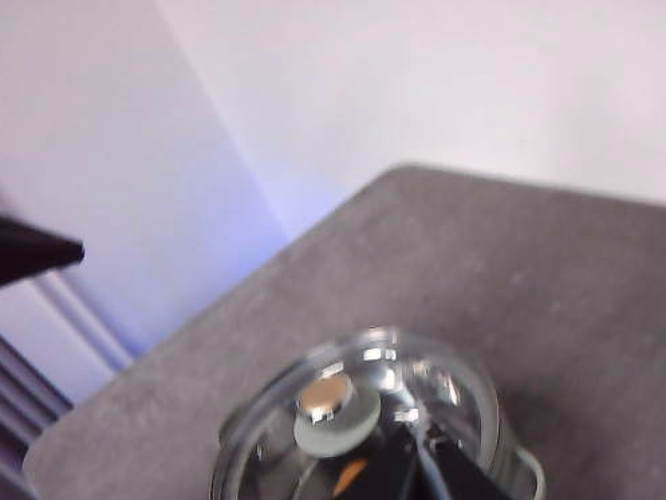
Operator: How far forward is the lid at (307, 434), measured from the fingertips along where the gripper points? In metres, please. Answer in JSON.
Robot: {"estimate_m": 0.269}
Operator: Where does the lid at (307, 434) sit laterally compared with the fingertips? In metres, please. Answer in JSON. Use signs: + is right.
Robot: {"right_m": -0.083}
